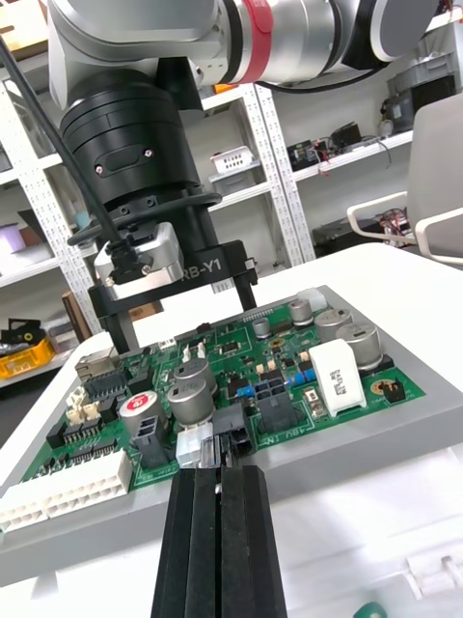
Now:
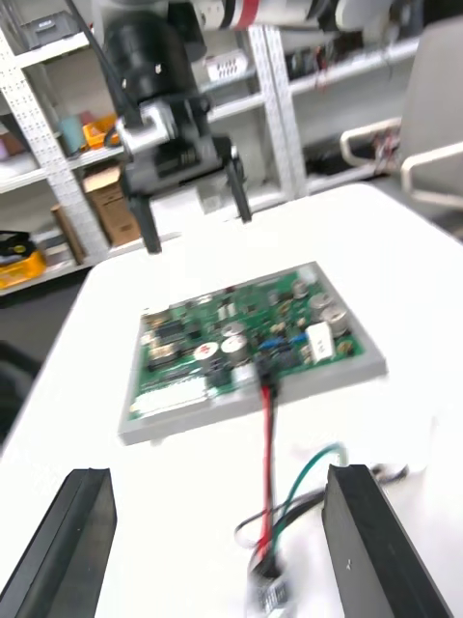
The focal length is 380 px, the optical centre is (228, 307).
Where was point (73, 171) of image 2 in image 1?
[85, 259]
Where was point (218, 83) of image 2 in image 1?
[225, 174]
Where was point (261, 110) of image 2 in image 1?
[268, 197]
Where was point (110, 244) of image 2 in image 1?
hidden
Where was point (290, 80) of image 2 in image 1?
[294, 170]
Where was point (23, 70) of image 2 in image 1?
[45, 170]
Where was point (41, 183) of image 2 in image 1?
[55, 272]
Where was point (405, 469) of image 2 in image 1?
out of view
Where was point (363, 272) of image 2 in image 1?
[389, 324]
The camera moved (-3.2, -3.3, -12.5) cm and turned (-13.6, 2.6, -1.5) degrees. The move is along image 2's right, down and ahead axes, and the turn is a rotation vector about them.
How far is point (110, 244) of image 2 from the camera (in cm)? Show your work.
Same point in image 1: hidden, so can't triangulate
Depth by eye: about 265.6 cm
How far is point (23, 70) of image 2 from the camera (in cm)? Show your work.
Same point in image 1: (45, 170)
Lens distortion: too large to triangulate
Depth by eye: about 212.8 cm
